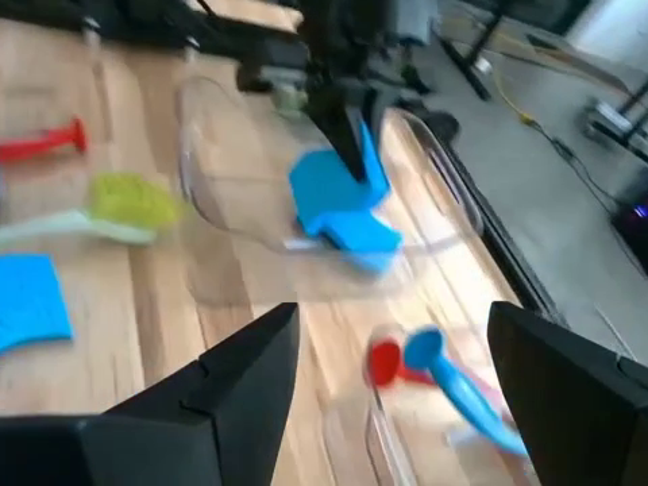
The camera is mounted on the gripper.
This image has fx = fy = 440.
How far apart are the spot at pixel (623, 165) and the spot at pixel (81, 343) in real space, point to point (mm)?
Roughly 3958 millimeters in a straight line.
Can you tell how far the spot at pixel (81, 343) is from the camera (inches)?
It's 12.3 inches away.
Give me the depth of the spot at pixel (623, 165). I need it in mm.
I'd say 3270 millimeters.
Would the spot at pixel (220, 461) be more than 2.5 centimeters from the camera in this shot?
yes
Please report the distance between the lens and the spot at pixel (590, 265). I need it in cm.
Maybe 225.1 centimeters.
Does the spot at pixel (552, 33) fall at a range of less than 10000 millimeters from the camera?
yes
